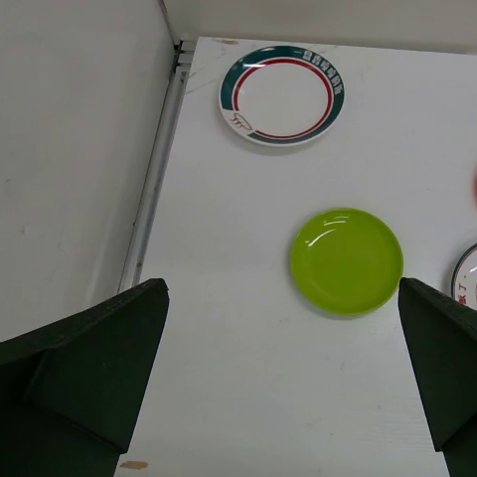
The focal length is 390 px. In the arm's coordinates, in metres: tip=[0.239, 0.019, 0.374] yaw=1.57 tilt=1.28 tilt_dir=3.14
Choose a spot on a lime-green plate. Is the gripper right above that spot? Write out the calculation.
Lime-green plate: at (346, 255)
Where the gripper would land: (291, 367)
Offset right in the picture ≈ 0.076 m
Offset up in the picture ≈ 0.145 m
Picture right, in the arm's axes = (cos(yaw), sin(yaw)) = (cos(1.57), sin(1.57)) = (0.001, 1.000)
Picture up, in the arm's axes = (-sin(yaw), cos(yaw)) = (-1.000, 0.001)
Move = offset right × picture right + offset up × picture up = 0.076 × (0.001, 1.000) + 0.145 × (-1.000, 0.001) = (-0.145, 0.076) m
Goal = tip + move = (0.239, 0.019) + (-0.145, 0.076) = (0.094, 0.095) m
Length of the move = √((-0.145)² + 0.076²) = 0.164 m
Lined up (within 0.02 m)? 0.164 ≥ 0.02, so no
